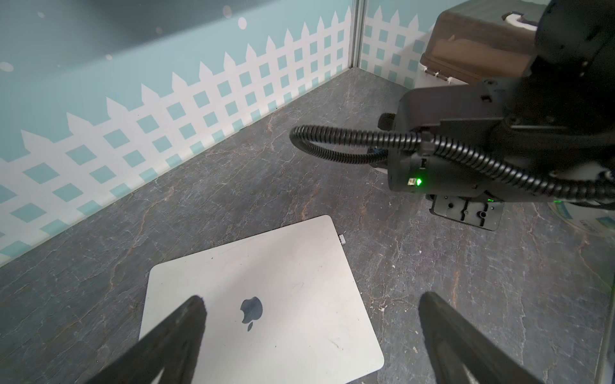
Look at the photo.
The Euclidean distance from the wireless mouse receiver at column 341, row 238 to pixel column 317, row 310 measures 11.2 centimetres.
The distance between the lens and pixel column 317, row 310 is 30.6 centimetres.
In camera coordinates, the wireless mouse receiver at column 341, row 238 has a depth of 36.7 centimetres.
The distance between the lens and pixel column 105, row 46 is 35.6 centimetres.
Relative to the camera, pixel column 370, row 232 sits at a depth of 37.7 centimetres.
